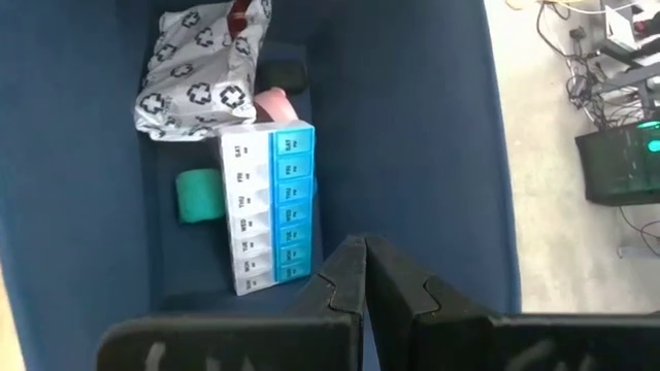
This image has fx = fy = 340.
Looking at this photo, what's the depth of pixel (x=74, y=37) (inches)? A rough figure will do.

~8 in

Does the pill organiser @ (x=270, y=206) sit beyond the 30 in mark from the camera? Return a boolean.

false

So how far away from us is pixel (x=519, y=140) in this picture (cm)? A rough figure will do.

~204 cm

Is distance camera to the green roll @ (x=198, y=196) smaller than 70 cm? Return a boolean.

true

